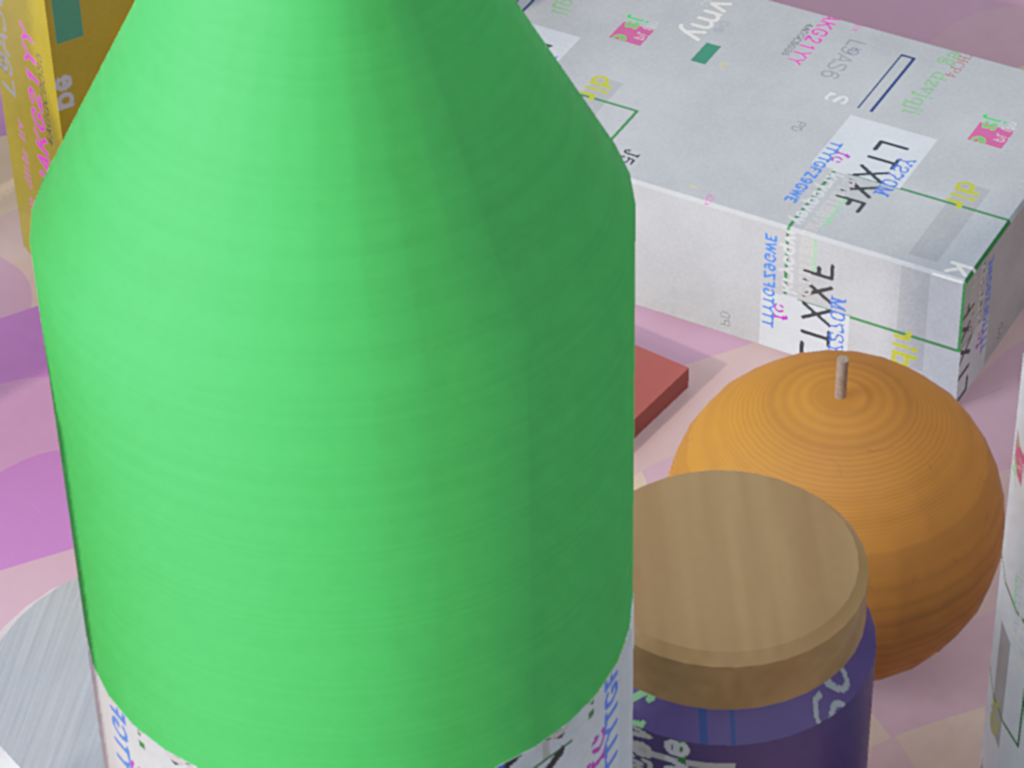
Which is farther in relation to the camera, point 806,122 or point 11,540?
point 806,122

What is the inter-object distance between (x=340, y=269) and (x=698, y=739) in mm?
197

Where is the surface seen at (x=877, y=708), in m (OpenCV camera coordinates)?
(0.081, 0.072, 0.704)

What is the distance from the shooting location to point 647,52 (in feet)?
2.754

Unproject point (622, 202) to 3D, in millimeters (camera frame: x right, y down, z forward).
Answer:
(16, -26, 454)

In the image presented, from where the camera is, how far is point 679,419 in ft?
2.570

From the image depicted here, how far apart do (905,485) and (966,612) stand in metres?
0.036

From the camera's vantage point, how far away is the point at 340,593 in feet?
1.471

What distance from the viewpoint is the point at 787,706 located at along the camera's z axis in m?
0.594

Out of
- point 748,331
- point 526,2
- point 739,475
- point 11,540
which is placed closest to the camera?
point 739,475

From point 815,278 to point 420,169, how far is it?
1.215 feet

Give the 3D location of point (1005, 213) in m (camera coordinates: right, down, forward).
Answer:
(0.122, -0.042, 0.781)

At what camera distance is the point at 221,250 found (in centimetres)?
42.4

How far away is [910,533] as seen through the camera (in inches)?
26.25

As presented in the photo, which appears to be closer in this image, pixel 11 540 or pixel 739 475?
pixel 739 475

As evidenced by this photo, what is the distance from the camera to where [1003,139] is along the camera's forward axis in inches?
31.70

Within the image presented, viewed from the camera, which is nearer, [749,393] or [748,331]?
[749,393]

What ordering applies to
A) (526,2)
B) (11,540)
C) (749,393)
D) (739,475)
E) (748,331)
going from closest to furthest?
1. (739,475)
2. (749,393)
3. (11,540)
4. (748,331)
5. (526,2)

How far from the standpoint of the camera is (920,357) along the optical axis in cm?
78.0

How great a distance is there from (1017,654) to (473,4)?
218mm

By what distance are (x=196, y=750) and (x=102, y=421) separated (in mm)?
60

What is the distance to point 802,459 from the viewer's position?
0.670 metres

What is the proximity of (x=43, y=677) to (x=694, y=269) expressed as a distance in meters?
0.218
